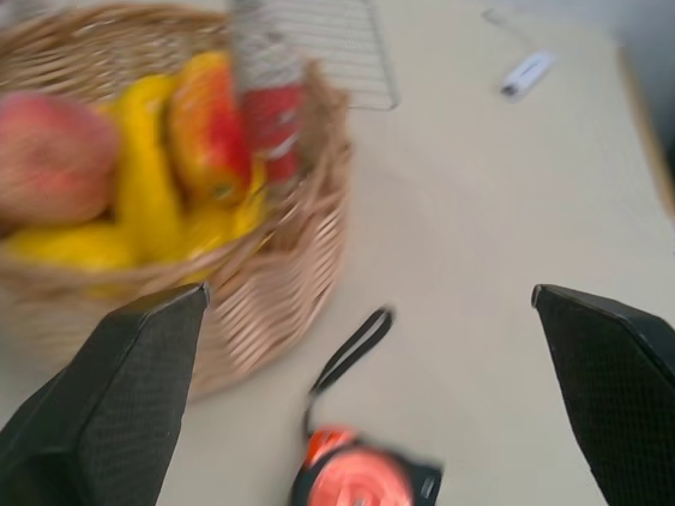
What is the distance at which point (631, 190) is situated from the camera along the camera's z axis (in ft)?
1.428

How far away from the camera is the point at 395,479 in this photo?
0.703ft

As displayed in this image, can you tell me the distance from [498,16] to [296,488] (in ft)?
2.104

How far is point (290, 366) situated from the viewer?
275mm

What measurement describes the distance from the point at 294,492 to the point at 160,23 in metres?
0.294

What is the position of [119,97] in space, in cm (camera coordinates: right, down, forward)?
(-13.0, -9.3, 28.1)

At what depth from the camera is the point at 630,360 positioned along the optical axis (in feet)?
0.232

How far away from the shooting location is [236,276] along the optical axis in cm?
20.4

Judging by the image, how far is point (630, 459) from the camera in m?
0.070

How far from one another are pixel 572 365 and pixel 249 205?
0.181m

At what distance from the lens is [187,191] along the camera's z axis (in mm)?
247

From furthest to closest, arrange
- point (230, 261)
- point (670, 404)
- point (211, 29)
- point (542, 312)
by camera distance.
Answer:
point (211, 29), point (230, 261), point (542, 312), point (670, 404)

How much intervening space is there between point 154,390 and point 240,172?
178 millimetres

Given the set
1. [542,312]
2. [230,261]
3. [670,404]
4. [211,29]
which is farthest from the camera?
[211,29]

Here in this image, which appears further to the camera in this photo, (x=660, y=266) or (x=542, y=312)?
(x=660, y=266)

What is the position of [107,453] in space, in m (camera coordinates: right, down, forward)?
(-0.030, 0.026, 0.061)

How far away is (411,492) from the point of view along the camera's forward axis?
8.40 inches

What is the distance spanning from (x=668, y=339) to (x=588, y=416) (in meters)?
0.021

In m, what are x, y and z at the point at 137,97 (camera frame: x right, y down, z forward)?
(-0.112, -0.087, 0.264)

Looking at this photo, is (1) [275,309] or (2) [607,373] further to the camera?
(1) [275,309]

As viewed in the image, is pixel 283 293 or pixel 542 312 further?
pixel 283 293

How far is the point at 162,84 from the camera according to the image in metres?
0.272

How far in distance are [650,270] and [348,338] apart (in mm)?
260
